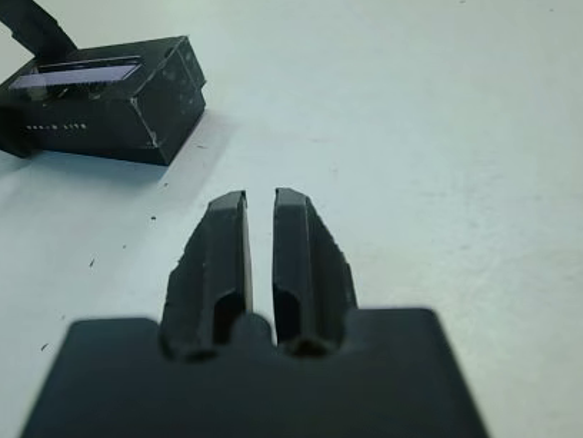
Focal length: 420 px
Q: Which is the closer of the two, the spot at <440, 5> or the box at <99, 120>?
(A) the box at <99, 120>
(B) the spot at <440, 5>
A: A
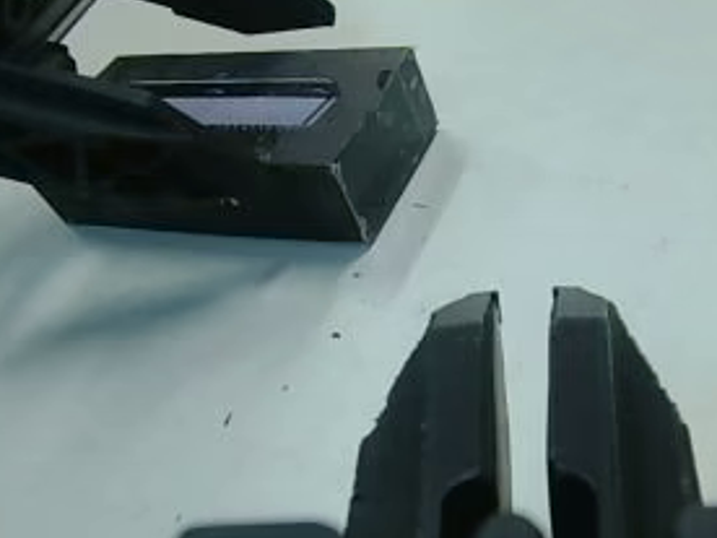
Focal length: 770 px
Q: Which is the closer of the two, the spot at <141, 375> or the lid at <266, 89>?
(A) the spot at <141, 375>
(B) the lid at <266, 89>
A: A
